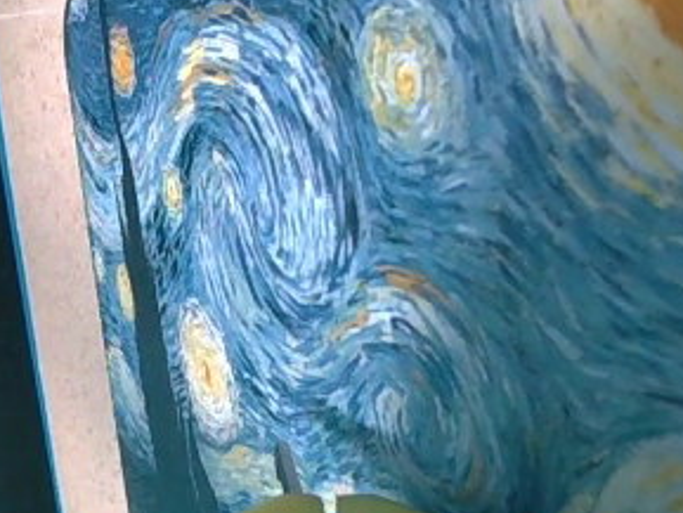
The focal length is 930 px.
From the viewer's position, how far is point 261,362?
12.6 cm

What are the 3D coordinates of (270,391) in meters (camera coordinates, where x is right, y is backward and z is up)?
(-0.010, -0.125, -0.018)

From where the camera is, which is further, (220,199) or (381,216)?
(220,199)

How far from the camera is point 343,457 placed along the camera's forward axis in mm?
112

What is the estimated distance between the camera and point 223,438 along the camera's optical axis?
0.143 m

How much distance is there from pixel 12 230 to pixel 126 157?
2.018 feet

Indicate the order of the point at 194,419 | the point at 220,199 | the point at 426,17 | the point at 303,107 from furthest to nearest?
the point at 194,419
the point at 220,199
the point at 303,107
the point at 426,17

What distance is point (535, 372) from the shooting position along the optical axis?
0.080 meters

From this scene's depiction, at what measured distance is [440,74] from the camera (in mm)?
83

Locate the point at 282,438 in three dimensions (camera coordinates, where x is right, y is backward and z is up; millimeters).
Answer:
(-8, -125, -24)

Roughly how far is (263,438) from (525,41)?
75 mm

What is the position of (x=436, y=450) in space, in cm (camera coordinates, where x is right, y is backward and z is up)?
(1.0, -9.5, -2.0)

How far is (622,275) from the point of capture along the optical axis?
70 millimetres

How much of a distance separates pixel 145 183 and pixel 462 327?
0.266ft

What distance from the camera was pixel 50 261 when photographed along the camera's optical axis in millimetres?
584

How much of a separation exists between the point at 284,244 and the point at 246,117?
1.8cm

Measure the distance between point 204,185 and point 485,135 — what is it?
0.062 meters

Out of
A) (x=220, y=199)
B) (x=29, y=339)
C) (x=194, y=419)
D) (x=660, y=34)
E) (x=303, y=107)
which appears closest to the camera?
(x=660, y=34)

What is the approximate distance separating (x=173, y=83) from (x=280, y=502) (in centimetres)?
7.1

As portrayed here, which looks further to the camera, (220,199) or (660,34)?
(220,199)

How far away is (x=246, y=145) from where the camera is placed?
0.392ft

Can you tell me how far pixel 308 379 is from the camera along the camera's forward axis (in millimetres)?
116

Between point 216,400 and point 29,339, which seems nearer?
point 216,400
